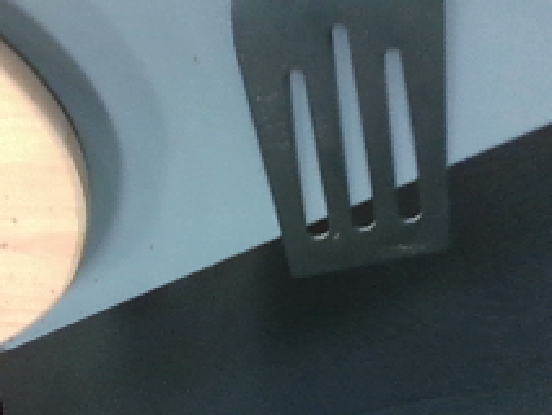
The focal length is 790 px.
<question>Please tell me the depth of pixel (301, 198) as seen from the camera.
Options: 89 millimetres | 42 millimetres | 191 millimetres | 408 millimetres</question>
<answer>191 millimetres</answer>
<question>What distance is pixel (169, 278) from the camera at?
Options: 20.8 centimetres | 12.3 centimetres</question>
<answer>20.8 centimetres</answer>
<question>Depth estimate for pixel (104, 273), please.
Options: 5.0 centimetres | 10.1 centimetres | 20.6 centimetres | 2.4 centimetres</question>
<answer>20.6 centimetres</answer>
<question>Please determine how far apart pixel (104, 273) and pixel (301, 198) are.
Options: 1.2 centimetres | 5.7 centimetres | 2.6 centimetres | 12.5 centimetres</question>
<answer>5.7 centimetres</answer>
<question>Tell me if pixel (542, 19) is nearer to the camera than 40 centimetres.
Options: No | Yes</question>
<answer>Yes</answer>
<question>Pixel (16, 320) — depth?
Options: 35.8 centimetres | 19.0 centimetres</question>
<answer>19.0 centimetres</answer>
